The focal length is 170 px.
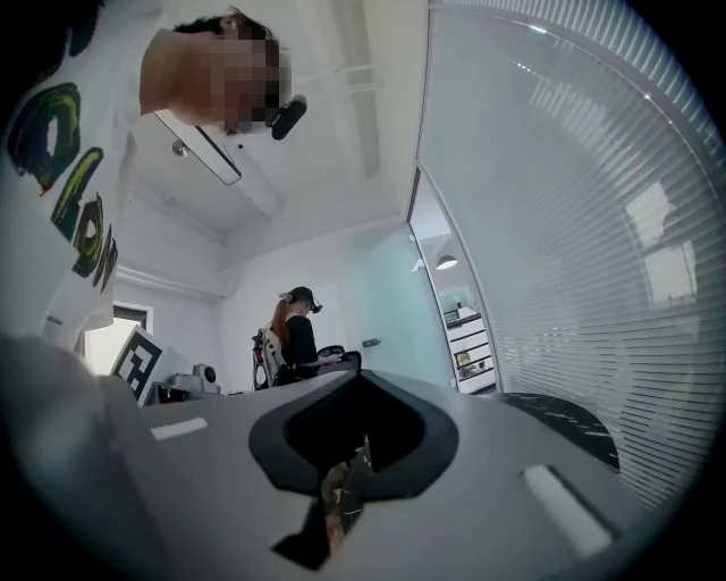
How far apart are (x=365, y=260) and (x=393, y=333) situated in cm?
89.9

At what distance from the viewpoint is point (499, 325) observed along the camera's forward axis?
0.795m

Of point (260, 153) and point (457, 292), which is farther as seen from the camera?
point (457, 292)

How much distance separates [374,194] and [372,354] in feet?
6.917

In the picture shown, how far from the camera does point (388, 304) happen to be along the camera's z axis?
74.71 inches

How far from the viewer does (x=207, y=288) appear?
6.639 feet

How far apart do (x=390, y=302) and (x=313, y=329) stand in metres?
0.945

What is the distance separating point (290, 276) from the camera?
2124 mm

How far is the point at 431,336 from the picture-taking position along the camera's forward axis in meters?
1.792

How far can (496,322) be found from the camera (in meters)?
0.824

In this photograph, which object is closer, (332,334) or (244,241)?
(332,334)

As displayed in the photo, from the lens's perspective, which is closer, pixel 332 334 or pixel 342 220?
pixel 332 334

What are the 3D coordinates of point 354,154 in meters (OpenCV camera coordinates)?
(-0.112, -1.795, 1.991)

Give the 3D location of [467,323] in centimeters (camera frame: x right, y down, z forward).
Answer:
(136.8, 48.2, 200.4)

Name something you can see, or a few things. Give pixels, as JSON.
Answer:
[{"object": "table", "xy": [565, 422]}]

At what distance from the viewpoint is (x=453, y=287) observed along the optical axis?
99.47 inches

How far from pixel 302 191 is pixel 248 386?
116.90 inches

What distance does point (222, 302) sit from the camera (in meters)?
2.243
